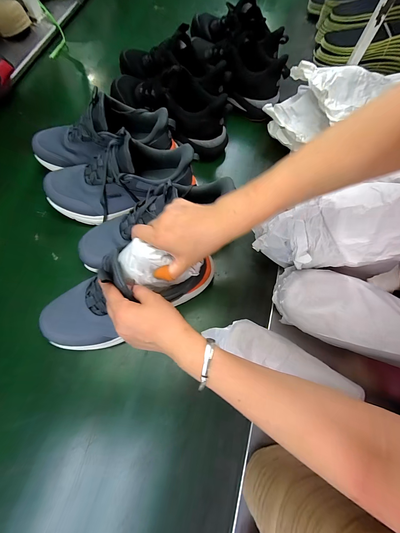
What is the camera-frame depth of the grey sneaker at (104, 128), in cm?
46.0
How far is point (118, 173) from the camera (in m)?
0.39
